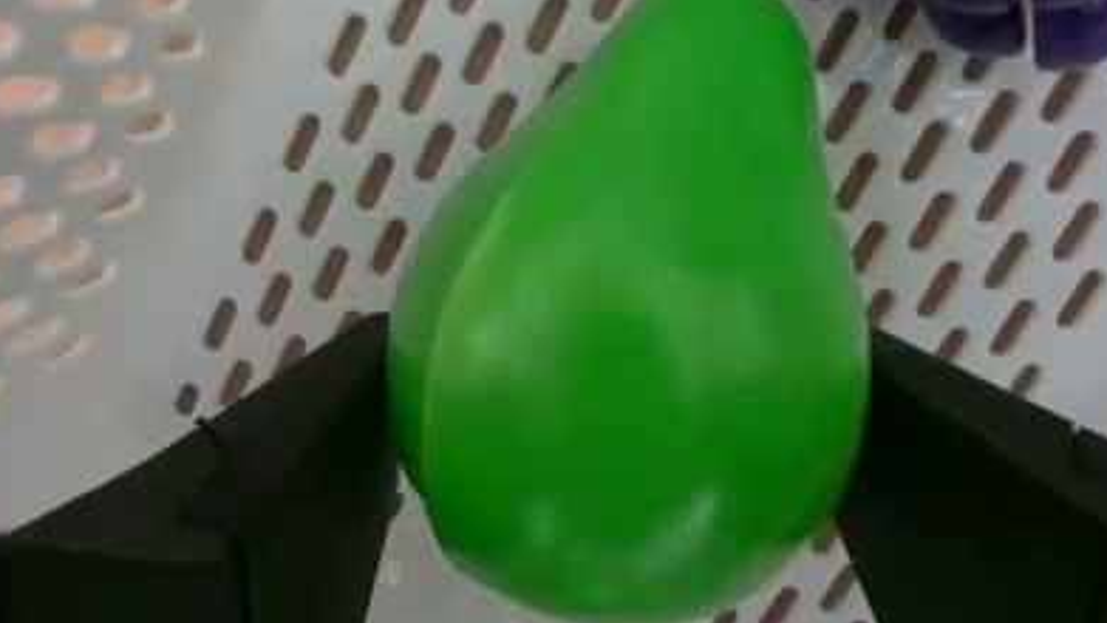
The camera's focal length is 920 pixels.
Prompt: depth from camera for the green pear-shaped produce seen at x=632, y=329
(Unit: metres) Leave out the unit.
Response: 0.073

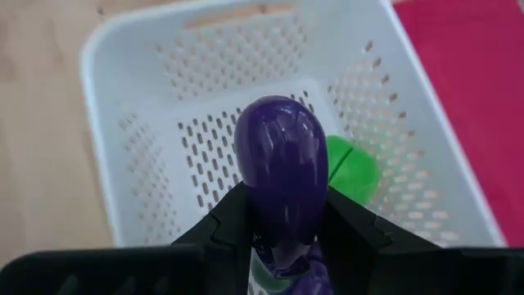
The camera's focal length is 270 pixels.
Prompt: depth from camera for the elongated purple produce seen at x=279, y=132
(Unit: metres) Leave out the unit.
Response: 0.070

